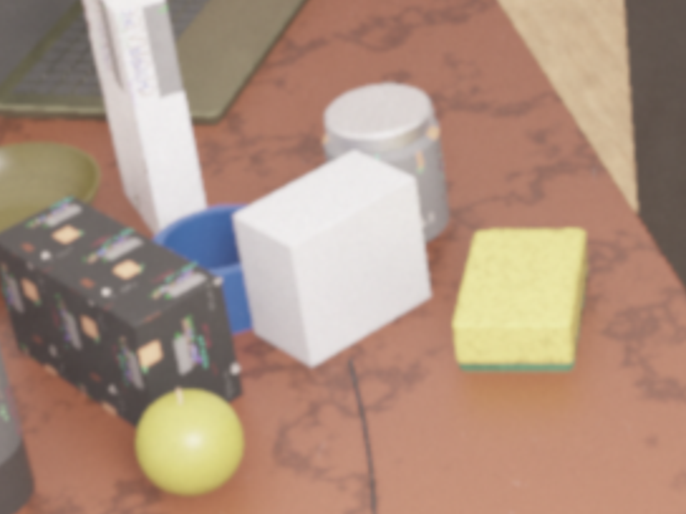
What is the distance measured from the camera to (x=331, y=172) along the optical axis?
138.4 cm

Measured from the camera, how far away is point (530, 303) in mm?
1328

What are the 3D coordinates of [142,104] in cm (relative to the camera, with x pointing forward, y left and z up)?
(145.3, 14.0, 10.6)

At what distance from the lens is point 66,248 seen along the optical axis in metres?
1.353

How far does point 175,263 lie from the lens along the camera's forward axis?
131.9 centimetres

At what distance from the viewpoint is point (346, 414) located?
1.316m

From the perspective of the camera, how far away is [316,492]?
1.253m

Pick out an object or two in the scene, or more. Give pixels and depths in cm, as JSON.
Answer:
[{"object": "sponge", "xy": [523, 301], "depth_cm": 133.2}]

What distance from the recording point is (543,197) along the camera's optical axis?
59.27 inches

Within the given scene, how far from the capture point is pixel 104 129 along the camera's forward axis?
1685mm
